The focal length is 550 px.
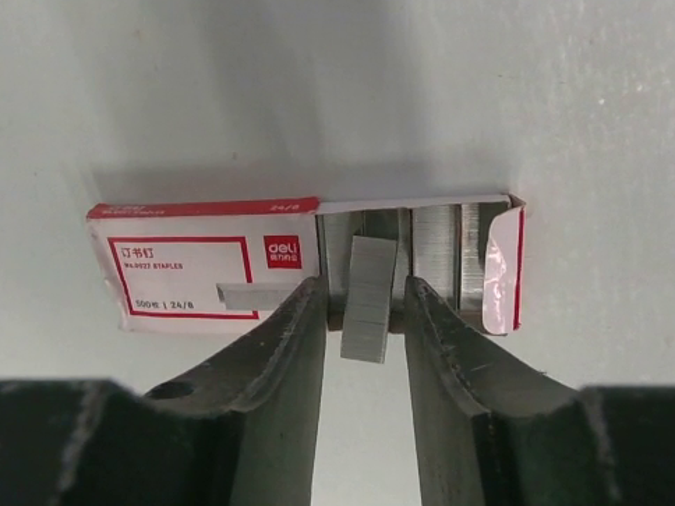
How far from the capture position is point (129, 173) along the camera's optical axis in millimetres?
162

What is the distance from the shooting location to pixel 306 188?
0.498 ft

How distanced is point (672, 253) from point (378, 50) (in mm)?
93

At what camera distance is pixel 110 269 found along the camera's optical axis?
166 mm

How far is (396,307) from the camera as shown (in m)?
0.161

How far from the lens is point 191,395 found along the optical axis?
0.242 ft

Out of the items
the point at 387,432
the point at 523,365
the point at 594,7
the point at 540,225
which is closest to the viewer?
the point at 523,365

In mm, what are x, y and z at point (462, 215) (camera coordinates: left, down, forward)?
(-34, -10, 145)

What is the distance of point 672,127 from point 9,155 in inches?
7.26

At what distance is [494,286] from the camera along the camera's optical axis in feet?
0.489

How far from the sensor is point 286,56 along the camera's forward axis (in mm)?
137

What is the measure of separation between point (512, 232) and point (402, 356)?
0.178 feet

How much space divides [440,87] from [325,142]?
0.033m

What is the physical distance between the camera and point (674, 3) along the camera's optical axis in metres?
0.114

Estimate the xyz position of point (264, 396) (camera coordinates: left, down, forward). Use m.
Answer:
(0.009, 0.019, 0.072)

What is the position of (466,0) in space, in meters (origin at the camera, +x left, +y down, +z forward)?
(-0.030, -0.059, 0.123)

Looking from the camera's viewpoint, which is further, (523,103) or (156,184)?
(156,184)

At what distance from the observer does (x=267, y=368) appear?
8.7 cm

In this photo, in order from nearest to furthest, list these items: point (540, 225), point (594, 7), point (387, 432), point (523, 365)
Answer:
point (523, 365)
point (594, 7)
point (540, 225)
point (387, 432)

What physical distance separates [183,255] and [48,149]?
52mm

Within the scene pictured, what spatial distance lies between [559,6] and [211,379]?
0.109m

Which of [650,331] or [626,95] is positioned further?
[650,331]

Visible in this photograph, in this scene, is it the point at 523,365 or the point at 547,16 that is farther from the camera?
the point at 547,16
